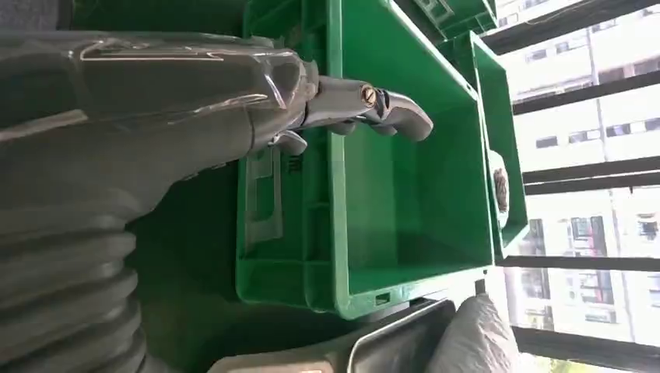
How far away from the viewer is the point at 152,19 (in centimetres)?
26.7

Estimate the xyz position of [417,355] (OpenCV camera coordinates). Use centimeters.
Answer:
(7.9, 16.3, 33.3)

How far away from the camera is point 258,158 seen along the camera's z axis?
0.946 ft

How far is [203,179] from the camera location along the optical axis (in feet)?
0.917

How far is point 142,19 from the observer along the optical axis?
0.262 metres

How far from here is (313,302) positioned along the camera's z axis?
225 millimetres

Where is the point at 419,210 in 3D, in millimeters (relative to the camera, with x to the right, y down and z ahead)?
(129, 29, 532)

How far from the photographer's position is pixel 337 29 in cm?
24.9

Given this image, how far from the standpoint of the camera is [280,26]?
290 millimetres

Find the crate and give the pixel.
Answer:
(390, 195)

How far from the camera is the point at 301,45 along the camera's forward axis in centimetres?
25.9
